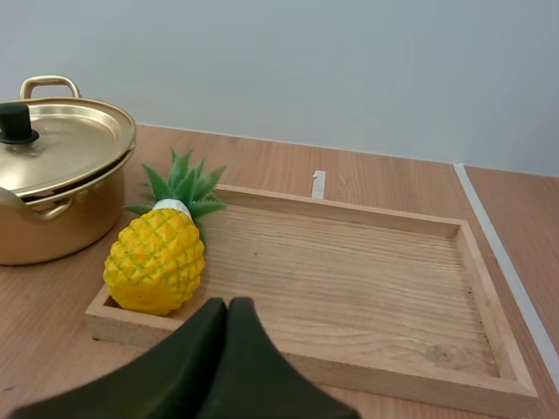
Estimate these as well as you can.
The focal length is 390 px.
> Camera-wise, point <107, 332> or point <517, 214>, which is closer? Answer in a sentence.
Of point <517, 214> and point <107, 332>, the one nearer the lens is point <107, 332>.
> Camera-wise, point <145, 148> or point <84, 111>, which is closer? Answer in a sentence.
Of point <84, 111> and point <145, 148>, the one nearer the lens is point <84, 111>.
> Camera-wise, point <238, 71> or point <66, 178>, which is closer? Answer in a sentence.
Of point <66, 178> and point <238, 71>, the one nearer the lens is point <66, 178>.
> Give me the range from the camera to point <520, 408>. Roughly is fine. Answer in a sentence.
Looking through the camera, point <520, 408> is about 0.21 m away.
